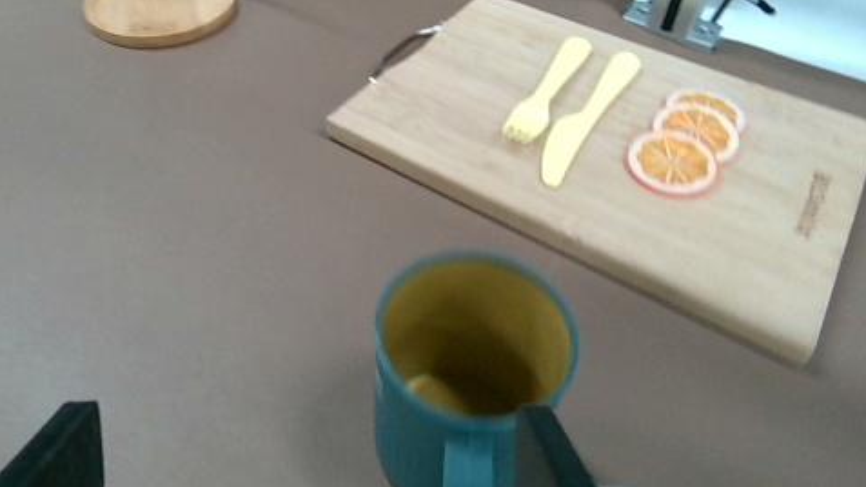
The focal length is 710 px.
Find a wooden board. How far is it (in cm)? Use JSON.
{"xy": [743, 253], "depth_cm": 41.9}
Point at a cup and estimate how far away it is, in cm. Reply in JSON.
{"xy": [474, 329], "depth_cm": 34.3}
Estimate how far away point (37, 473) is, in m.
0.120
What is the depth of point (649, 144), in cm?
48.1
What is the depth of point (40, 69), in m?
0.583
